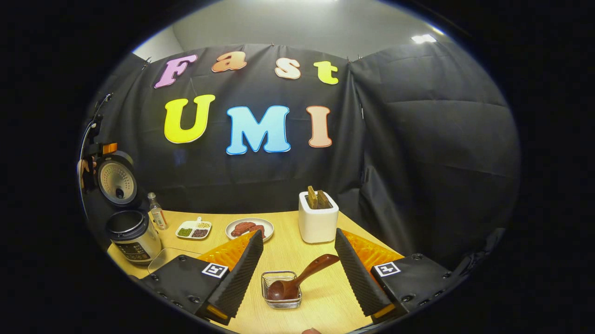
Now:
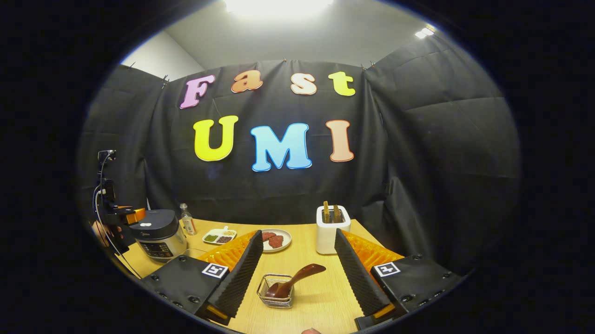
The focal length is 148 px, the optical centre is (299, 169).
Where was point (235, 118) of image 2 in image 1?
[212, 97]
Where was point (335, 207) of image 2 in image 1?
[320, 192]
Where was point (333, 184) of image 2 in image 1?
[310, 170]
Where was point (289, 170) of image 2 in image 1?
[266, 153]
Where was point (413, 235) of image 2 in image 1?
[392, 222]
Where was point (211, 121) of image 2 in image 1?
[185, 100]
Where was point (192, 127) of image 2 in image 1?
[164, 107]
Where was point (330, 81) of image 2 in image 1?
[315, 69]
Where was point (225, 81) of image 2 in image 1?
[207, 61]
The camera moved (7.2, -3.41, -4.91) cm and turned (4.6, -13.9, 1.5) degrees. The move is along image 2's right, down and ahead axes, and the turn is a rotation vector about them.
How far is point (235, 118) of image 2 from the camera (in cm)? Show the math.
Match in image 1: (212, 97)
Lens distortion: too large to triangulate
Depth ~ 86.1 cm
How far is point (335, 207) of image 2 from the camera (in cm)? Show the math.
Match in image 1: (320, 192)
Lens distortion: too large to triangulate
Depth ~ 58.0 cm
